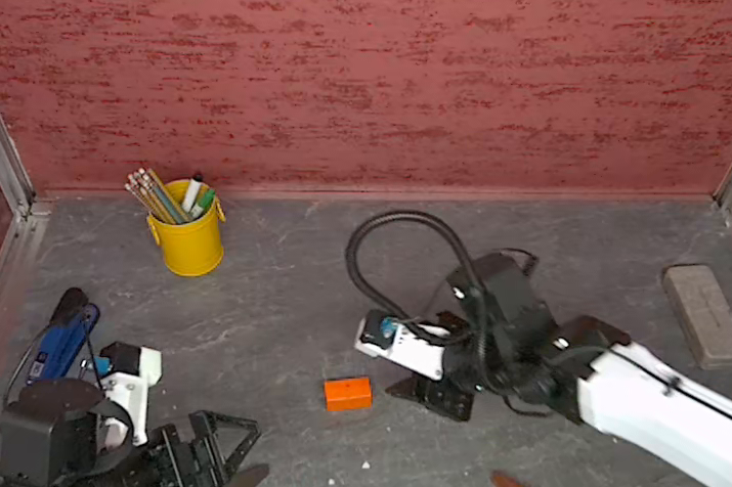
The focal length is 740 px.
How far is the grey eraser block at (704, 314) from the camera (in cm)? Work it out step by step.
Actual size ~ 16.4 cm
Edge pixels: (679, 264), (729, 364)
Size in pixels = sqrt((729 - 679)**2 + (364 - 264)**2) = 112 px
Distance from the camera = focal length * actual size / size in pixels = 740 * 16.4 / 112 = 108.4 cm
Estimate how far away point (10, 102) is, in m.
1.123
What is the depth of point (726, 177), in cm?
123.3
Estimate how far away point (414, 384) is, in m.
0.754
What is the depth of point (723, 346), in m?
1.021
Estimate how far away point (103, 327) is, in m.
1.069
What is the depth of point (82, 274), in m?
1.130
